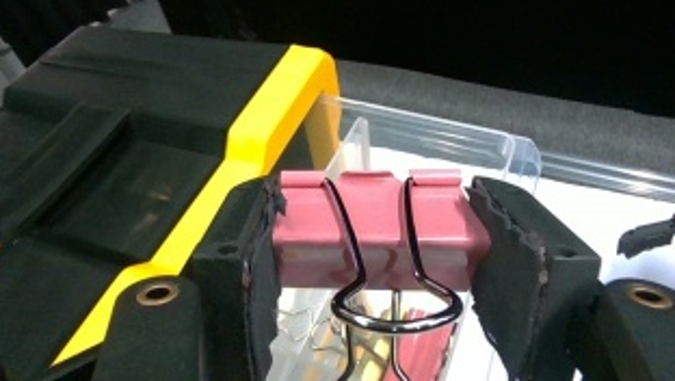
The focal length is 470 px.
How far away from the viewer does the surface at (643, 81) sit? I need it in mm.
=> 1261 mm
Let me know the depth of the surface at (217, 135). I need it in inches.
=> 7.3 in
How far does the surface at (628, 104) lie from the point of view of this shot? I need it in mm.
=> 1329 mm
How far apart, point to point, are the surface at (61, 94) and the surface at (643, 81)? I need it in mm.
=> 1428 mm
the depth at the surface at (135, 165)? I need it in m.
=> 0.189 m
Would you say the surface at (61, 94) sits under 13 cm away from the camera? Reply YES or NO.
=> NO
